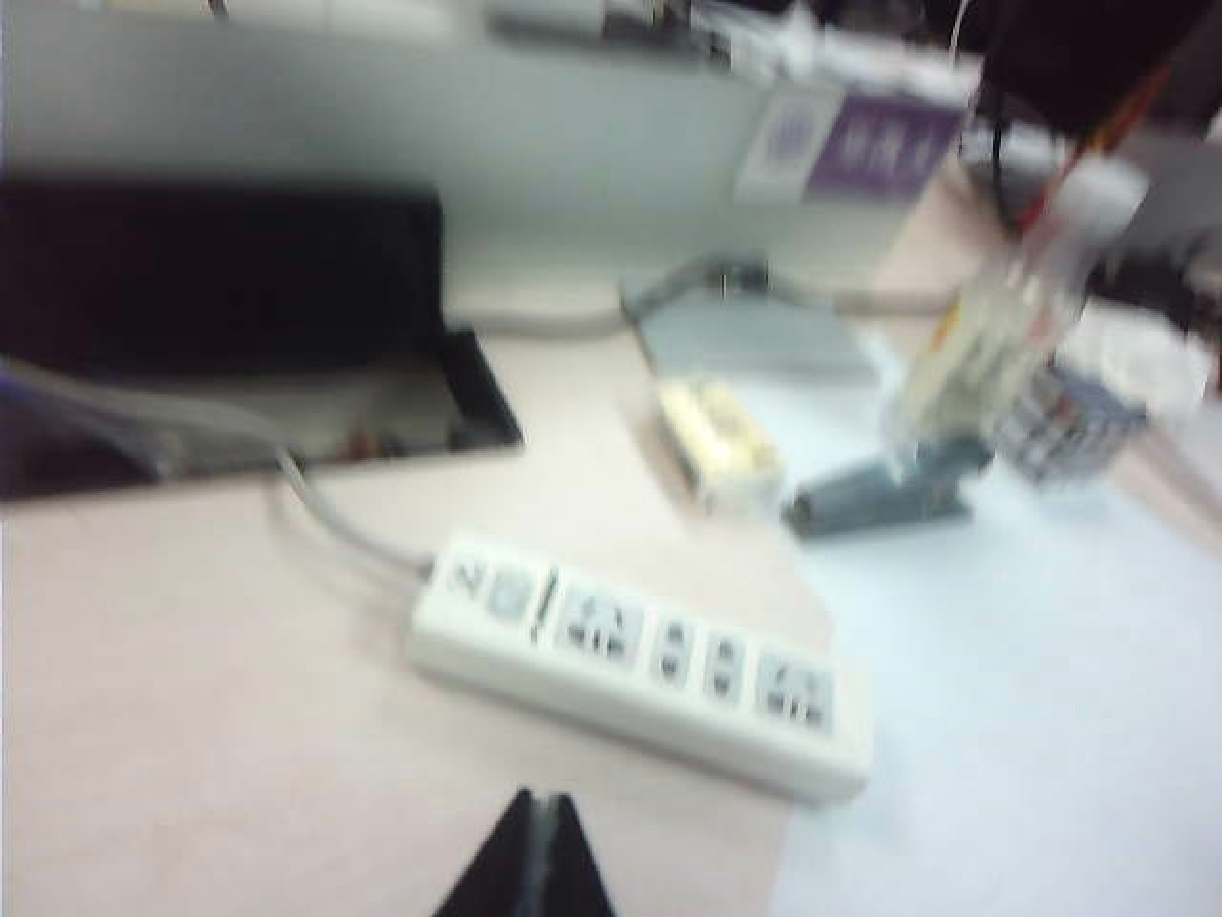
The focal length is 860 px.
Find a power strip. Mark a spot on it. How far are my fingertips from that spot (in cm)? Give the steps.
Where the fingertips would meet: pixel (542, 808), depth ≈ 9.5 cm
Power strip: pixel (520, 625), depth ≈ 35.0 cm
Forward = object depth − fingertip depth = 35.0 − 9.5 = 25.5 cm
Right of the fingertips ≈ -3.4 cm
Down from the fingertips ≈ 2.9 cm
Straight-line distance = √(forward² + right² + down²) = √(25.5² + (-3.4)² + 2.9²) = 25.9 cm
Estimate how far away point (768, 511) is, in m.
0.495
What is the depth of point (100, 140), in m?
0.412
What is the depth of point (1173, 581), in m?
0.556
